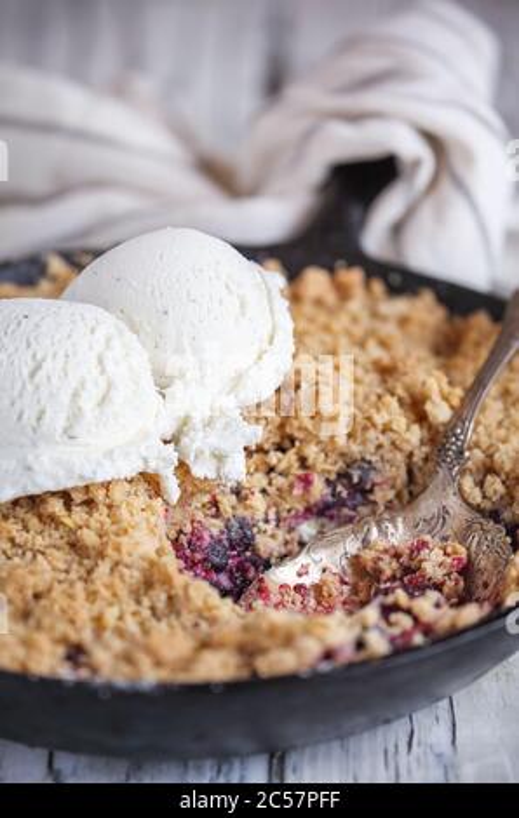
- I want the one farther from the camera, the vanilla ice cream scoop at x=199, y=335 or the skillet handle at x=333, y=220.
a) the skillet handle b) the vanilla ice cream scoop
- a
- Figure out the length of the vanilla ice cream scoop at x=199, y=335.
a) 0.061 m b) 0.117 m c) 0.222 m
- a
